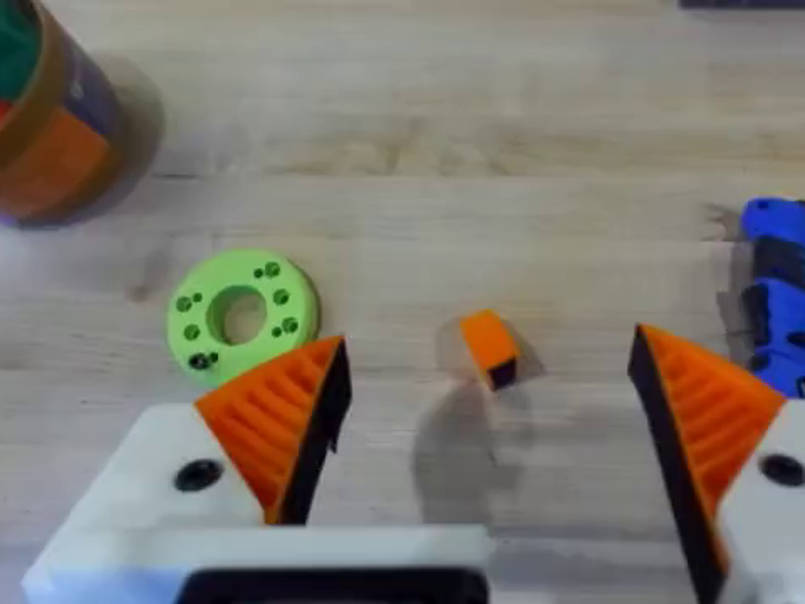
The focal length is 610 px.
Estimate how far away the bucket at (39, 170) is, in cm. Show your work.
True size ≈ 11.5 cm
Edge pixels: (1, 218), (86, 54)
Apparent size = √((86 - 1)² + (218 - 54)²) = 185 px
Depth = focal length · true size / apparent size = 610 · 11.5 / 185 = 37.9 cm
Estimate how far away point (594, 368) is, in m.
0.373
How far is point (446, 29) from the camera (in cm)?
44.0
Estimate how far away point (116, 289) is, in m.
0.402
